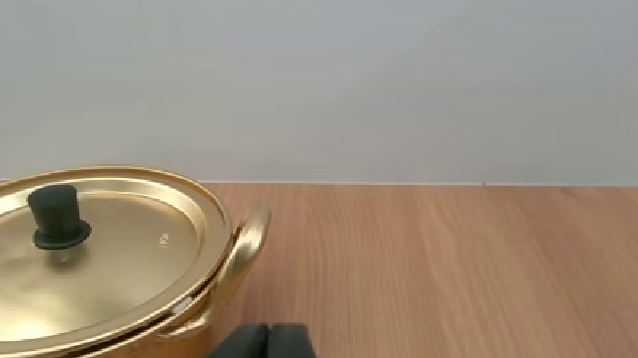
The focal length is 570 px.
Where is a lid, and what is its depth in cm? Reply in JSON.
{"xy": [42, 267], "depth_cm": 25.9}
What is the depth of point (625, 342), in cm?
32.1
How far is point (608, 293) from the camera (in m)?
0.361
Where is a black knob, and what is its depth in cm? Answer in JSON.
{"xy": [53, 204], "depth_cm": 26.1}
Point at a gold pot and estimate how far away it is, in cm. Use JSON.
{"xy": [58, 325], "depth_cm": 22.8}
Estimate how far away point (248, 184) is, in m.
0.493
